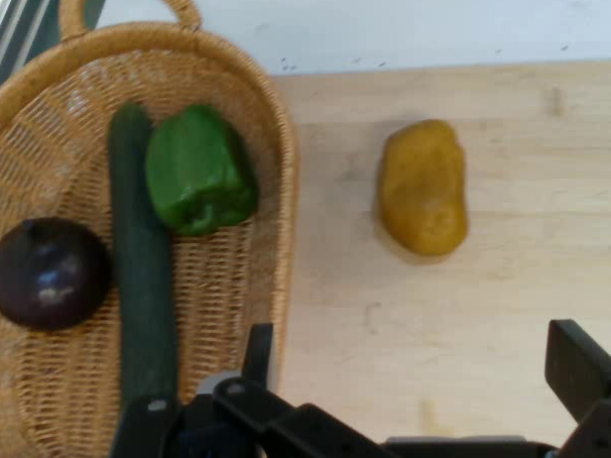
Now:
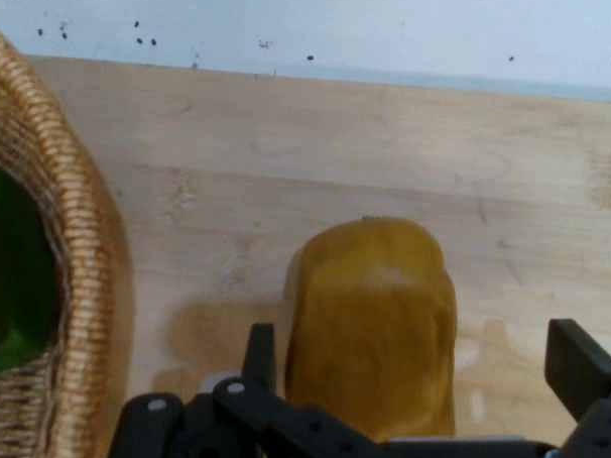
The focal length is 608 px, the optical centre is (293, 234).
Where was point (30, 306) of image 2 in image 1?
[249, 184]
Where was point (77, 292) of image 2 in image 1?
[282, 149]
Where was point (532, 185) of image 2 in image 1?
[508, 109]
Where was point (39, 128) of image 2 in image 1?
[258, 88]
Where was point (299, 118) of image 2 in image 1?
[375, 93]
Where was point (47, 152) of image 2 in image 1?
[263, 97]
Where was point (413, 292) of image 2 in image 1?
[438, 148]
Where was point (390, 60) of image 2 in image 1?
[424, 60]
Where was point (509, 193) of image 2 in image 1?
[495, 115]
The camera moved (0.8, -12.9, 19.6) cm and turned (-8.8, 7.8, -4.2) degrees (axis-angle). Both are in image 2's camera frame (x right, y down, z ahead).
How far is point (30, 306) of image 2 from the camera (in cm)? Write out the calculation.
Match in image 1: (249, 184)
Lens distortion: small
With the camera's turn undone = (249, 184) rotated by (8.8, -7.8, 4.2) degrees = (170, 80)
Parallax in y = 80 - 306 = -226 px
Pixels from centre = 80 - 234 = -154 px
Depth = (focal length × move down - pixels from centre × move ahead) / parallax = (608 × (-12.9) - (-154) × 19.6) / (-226) = (-7843.2 - (-3018.4)) / (-226) = -4824.8 / (-226) = 21.3 cm
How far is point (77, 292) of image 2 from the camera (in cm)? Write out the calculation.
Match in image 1: (282, 149)
Lens distortion: small
With the camera's turn undone = (282, 149) rotated by (8.8, -7.8, 4.2) degrees = (207, 46)
Parallax in y = 46 - 292 = -246 px
Pixels from centre = 46 - 234 = -188 px
Depth = (focal length × move down - pixels from centre × move ahead) / parallax = (608 × (-12.9) - (-188) × 19.6) / (-246) = (-7843.2 - (-3684.8)) / (-246) = -4158.4 / (-246) = 16.9 cm
